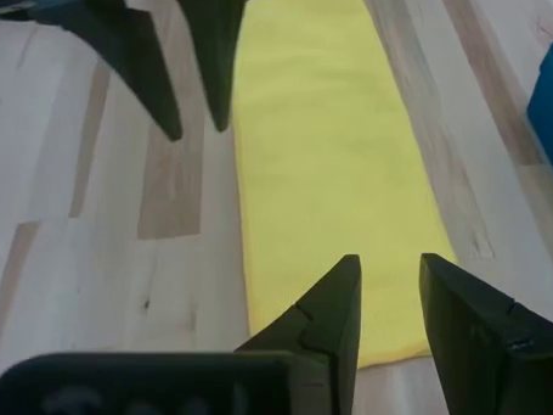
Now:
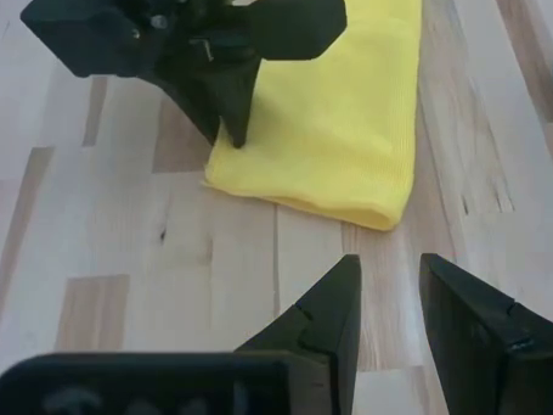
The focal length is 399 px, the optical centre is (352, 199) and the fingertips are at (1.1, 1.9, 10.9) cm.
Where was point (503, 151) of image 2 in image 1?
[480, 197]
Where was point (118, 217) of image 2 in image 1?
[103, 287]
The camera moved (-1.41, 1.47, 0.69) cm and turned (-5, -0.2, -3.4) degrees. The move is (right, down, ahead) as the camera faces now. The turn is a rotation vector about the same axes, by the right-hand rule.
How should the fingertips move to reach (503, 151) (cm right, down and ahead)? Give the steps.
In image 1: (480, 197)
Lens distortion: small
Corrected for the turn = (480, 197) rotated by (5, 0.2, 3.4) degrees = (483, 170)
Shift in x = 483 - 503 = -20 px
Pixels from centre = 483 - 352 = 131 px
Depth = (focal length * move right - pixels from centre * move ahead) / shift = (399 * (-1.41) - 131 * 0.69) / (-20) = (-562.59 - 90.39) / (-20) = -652.98 / (-20) = 32.6 cm
Right of the camera = (x - centre x) * depth / focal length = (503 - 352) * 32.6 / 399 = 12.3 cm
Down from the camera = (y - centre y) * depth / focal length = (151 - 199) * 32.6 / 399 = -3.9 cm
Offset = (right, down, depth) - fingertips = (12.3, -3.9, 32.6) - (1.1, 1.9, 10.9) = (11.2, -5.8, 21.7) cm
Between the fingers? no
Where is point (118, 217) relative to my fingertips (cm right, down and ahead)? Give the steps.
In image 1: (103, 287)
Lens distortion: small, but the point shifts too little to triangulate reliably
Estimated depth ≈ 27.0 cm
Right of the camera ≈ -16.0 cm
Down from the camera ≈ 1.2 cm
Offset = (right, down, depth) - fingertips = (-16.0, 1.2, 27.0) - (1.1, 1.9, 10.9) = (-17.1, -0.7, 16.1) cm
Between the fingers? no
